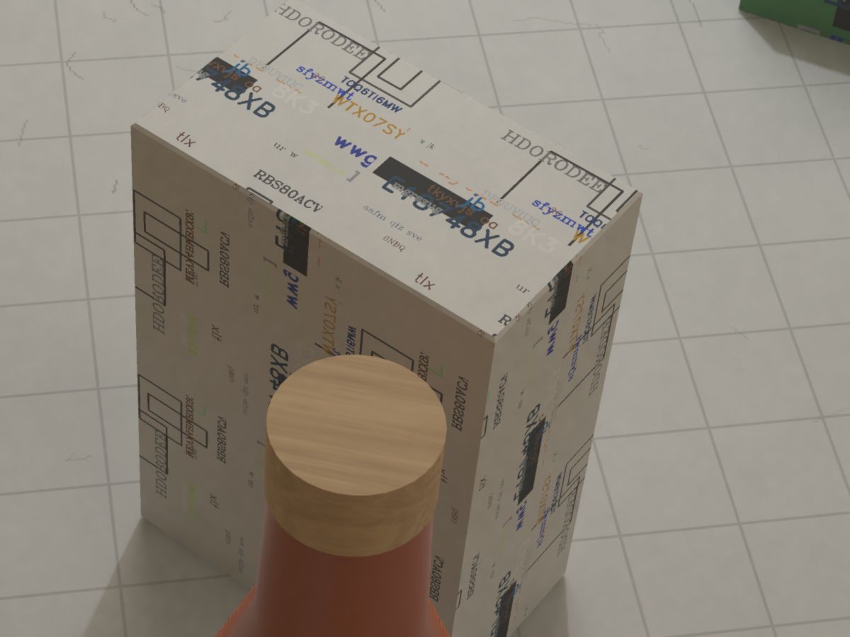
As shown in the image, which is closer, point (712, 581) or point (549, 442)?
point (549, 442)

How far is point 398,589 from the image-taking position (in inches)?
16.07

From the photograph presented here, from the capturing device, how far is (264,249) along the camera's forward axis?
544mm

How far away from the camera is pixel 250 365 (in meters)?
0.578

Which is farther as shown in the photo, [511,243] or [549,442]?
[549,442]

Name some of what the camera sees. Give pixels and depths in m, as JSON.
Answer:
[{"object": "box", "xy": [380, 256], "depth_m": 0.525}]

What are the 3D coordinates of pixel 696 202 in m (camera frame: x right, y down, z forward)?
(0.087, -0.037, 0.759)

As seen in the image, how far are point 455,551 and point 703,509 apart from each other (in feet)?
0.423

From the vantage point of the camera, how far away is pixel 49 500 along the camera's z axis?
2.174 feet

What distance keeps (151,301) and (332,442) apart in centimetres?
20.7

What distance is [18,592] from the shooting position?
2.105 ft

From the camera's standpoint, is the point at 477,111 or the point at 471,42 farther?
the point at 471,42

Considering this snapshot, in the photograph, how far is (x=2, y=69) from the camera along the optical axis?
77.6 centimetres

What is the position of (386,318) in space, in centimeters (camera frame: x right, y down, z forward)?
(-0.9, 0.0, 53.1)

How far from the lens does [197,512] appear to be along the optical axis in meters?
0.639

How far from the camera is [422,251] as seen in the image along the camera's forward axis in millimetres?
527

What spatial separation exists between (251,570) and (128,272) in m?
0.123

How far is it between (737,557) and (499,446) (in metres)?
0.142
